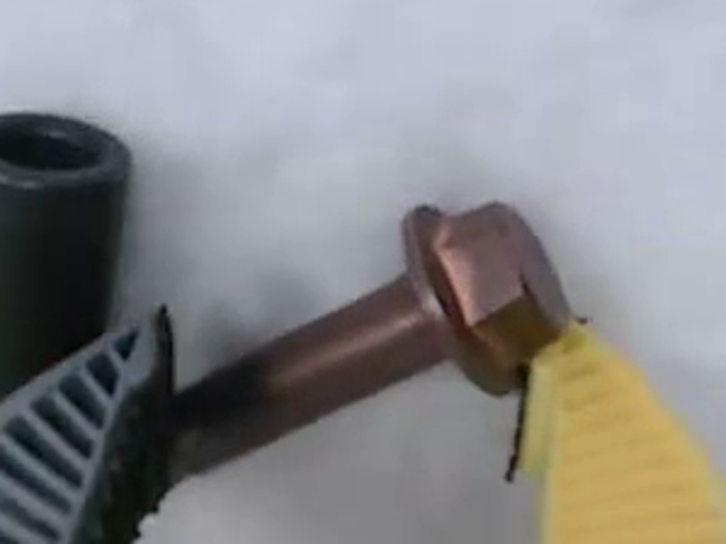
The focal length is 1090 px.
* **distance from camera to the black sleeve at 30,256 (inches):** 5
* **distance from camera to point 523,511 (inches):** 6
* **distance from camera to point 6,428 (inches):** 4
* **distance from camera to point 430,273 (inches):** 5
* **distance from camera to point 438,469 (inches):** 6
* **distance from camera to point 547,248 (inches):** 5
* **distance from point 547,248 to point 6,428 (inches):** 3
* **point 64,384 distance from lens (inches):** 4
